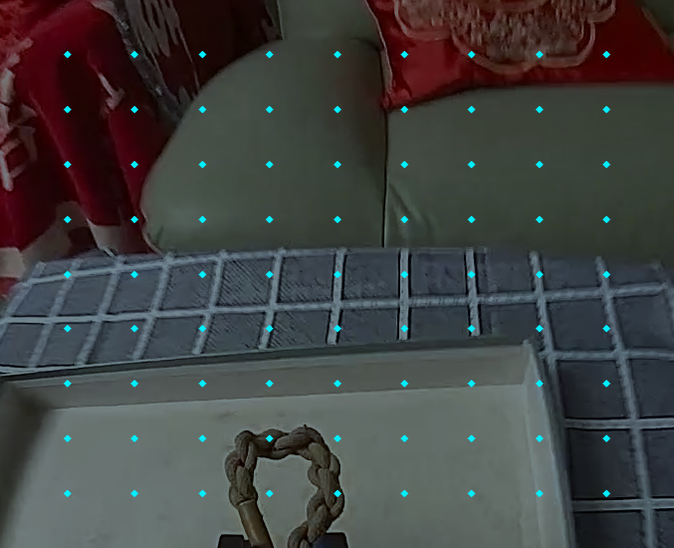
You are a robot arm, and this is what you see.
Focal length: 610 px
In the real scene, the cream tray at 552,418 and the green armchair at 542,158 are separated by 0.417m, point to point.
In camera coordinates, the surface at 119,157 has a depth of 0.786m.
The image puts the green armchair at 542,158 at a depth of 0.600m.
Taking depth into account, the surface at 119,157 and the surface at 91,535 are 0.621m apart.
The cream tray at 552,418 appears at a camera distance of 0.242m.
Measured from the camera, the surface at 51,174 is 0.793m away.
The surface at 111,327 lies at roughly 0.379m from the camera.
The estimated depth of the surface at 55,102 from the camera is 0.726m.
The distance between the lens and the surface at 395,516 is 0.252m.
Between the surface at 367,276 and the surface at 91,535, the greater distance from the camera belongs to the surface at 367,276.
